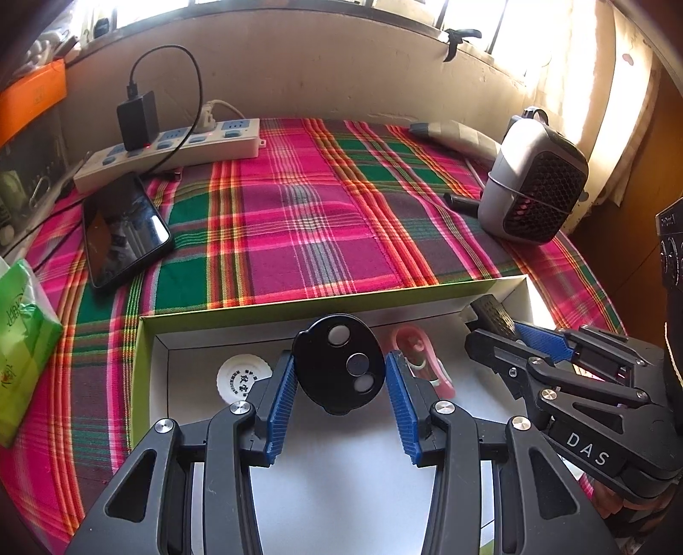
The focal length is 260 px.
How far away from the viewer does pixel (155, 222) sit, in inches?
6 in

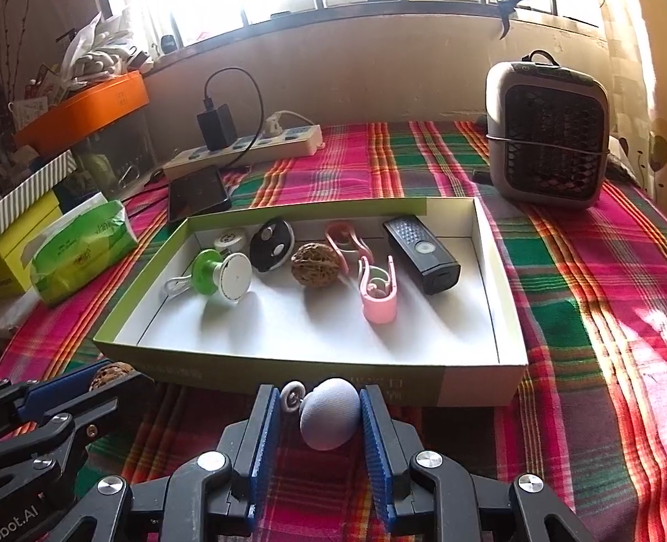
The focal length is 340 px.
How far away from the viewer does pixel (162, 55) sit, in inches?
21 in

